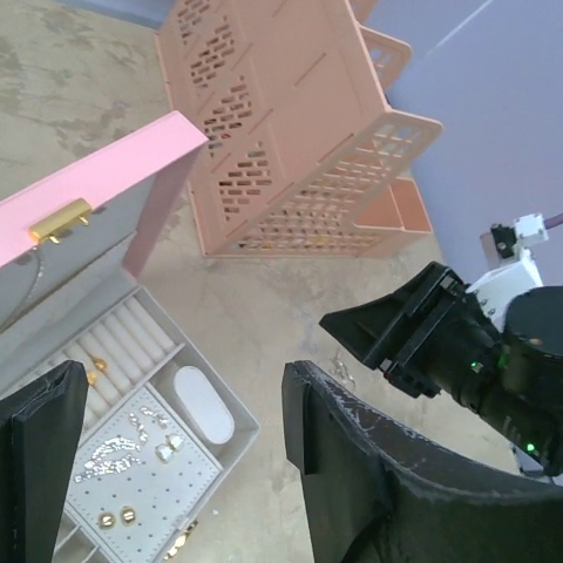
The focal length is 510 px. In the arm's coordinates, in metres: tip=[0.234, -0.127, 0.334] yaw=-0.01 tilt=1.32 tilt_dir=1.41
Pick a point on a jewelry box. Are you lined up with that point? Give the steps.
Jewelry box: pixel (11, 298)
Where the gripper would land if it went straight down: (4, 472)
Error right in the image ≈ -0.036 m
Error up in the image ≈ 0.083 m
Image right, in the arm's axes = (cos(yaw), sin(yaw)) = (cos(-0.01), sin(-0.01)) = (1.000, -0.010)
Image up, in the arm's axes = (-sin(yaw), cos(yaw)) = (0.010, 1.000)
Move = error right * image right + error up * image up = -0.036 * (1.000, -0.010) + 0.083 * (0.010, 1.000) = (-0.035, 0.083) m
Target = tip + move = (0.234, -0.127) + (-0.035, 0.083) = (0.199, -0.044) m
Length of the move = sqrt((-0.035)^2 + 0.083^2) = 0.090 m
Lined up (within 0.02 m)? 0.090 >= 0.02, so no
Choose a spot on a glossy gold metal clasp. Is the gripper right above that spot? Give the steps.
Glossy gold metal clasp: pixel (53, 228)
Where the gripper would land if it went straight down: (4, 472)
Error right in the image ≈ -0.034 m (measured parallel to the ground, though from here the point appears right of the landing spot)
Error up in the image ≈ 0.080 m
Image right, in the arm's axes = (cos(yaw), sin(yaw)) = (cos(-0.01), sin(-0.01)) = (1.000, -0.010)
Image up, in the arm's axes = (-sin(yaw), cos(yaw)) = (0.010, 1.000)
Move = error right * image right + error up * image up = -0.034 * (1.000, -0.010) + 0.080 * (0.010, 1.000) = (-0.033, 0.080) m
Target = tip + move = (0.234, -0.127) + (-0.033, 0.080) = (0.201, -0.047) m
Length of the move = sqrt((-0.033)^2 + 0.080^2) = 0.087 m
Lined up (within 0.02 m)? 0.087 >= 0.02, so no
